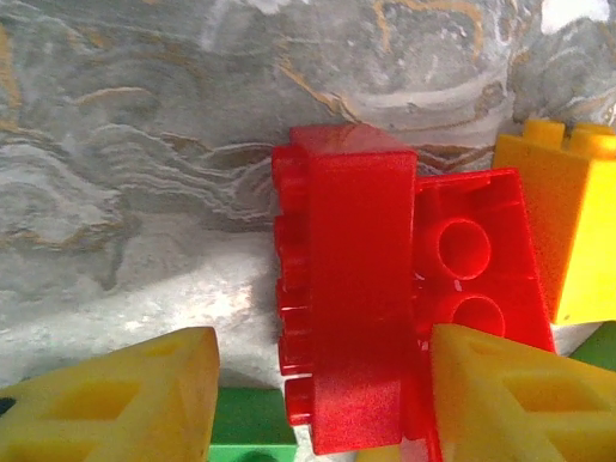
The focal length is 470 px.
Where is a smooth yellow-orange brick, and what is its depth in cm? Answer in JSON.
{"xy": [608, 211], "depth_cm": 9.9}
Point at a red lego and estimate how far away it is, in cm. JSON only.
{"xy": [389, 253], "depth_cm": 8.5}
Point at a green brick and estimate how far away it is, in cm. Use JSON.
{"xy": [251, 429], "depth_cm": 11.1}
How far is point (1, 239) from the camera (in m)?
0.098
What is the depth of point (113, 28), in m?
0.094
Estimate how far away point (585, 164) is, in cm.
9.7
